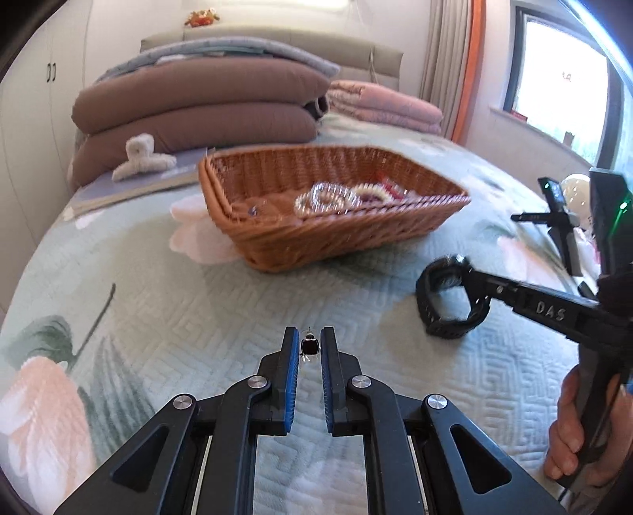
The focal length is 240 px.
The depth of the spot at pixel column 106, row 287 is 17.2 cm.
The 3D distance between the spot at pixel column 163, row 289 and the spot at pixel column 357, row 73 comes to 191.7 cm.
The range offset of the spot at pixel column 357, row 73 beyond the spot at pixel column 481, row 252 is 106.4 cm.
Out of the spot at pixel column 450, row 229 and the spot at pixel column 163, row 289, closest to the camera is the spot at pixel column 163, row 289.
